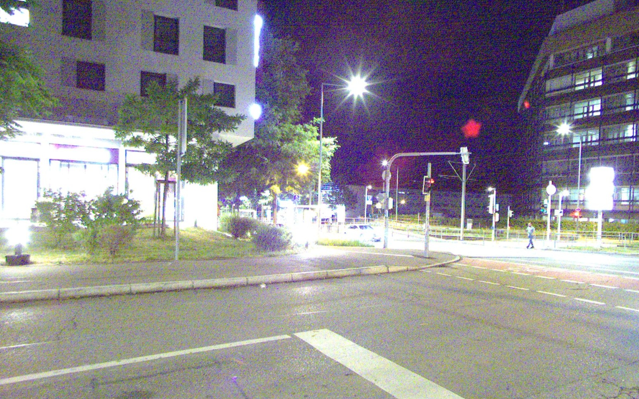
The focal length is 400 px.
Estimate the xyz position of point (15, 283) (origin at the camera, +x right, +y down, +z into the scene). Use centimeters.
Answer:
(-487, 128, 606)

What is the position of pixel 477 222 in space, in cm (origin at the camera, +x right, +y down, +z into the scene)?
(2531, 364, 6549)

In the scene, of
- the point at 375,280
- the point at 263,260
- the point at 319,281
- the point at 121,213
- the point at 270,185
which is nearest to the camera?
the point at 319,281

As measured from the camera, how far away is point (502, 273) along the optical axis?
34.9ft

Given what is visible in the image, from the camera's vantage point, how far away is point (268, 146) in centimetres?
3191

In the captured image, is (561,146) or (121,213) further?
(561,146)

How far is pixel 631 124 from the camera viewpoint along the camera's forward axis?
52.1 meters

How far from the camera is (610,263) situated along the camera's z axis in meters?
14.0

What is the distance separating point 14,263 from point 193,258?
3.52 meters

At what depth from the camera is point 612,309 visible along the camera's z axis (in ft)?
22.0

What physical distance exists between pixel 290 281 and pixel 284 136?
25151 millimetres

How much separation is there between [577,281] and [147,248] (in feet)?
35.7

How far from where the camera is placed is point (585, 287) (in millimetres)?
8831

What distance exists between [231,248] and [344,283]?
4630 mm

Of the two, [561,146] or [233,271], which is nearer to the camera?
[233,271]

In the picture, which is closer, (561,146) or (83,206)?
(83,206)

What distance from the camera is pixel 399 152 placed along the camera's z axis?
22960mm

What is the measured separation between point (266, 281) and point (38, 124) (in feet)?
47.1

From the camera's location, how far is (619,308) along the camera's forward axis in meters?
6.86

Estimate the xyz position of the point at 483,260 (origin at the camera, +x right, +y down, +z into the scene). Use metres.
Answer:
(5.61, 2.02, 13.83)

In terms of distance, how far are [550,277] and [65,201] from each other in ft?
42.5

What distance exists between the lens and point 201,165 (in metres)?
13.8

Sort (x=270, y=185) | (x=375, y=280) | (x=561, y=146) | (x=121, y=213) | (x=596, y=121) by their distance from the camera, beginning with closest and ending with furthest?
(x=375, y=280)
(x=121, y=213)
(x=270, y=185)
(x=596, y=121)
(x=561, y=146)
